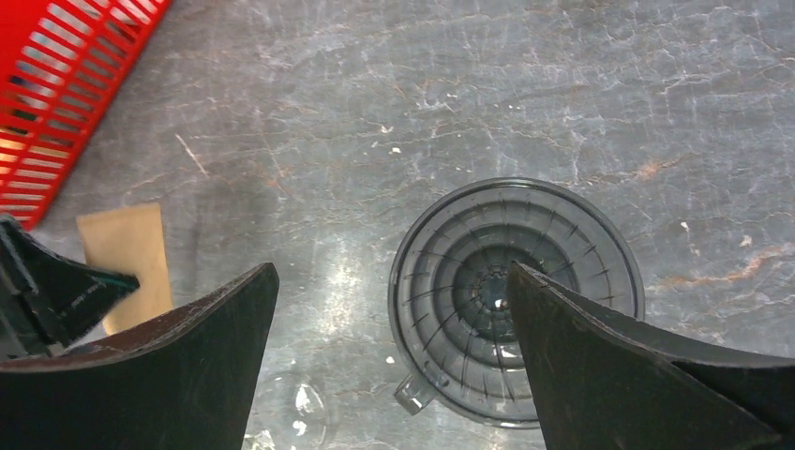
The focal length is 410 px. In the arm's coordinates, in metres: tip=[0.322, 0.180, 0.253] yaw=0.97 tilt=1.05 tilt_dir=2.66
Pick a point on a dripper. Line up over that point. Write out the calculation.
Dripper: pixel (451, 282)
Going straight down, the gripper lands at: (407, 275)
Gap right in the image ≈ 0.018 m
Gap up in the image ≈ -0.003 m
Image right, in the arm's axes = (cos(yaw), sin(yaw)) = (cos(0.97), sin(0.97)) = (0.565, 0.825)
Image up, in the arm's axes = (-sin(yaw), cos(yaw)) = (-0.825, 0.565)
Move = gap right × image right + gap up × image up = 0.018 × (0.565, 0.825) + (-0.003) × (-0.825, 0.565) = (0.013, 0.013) m
Target = tip + move = (0.322, 0.180) + (0.013, 0.013) = (0.335, 0.193) m
Length of the move = √(0.013² + 0.013²) = 0.018 m
Lined up already (within 0.02 m)? 0.018 < 0.02, so yes
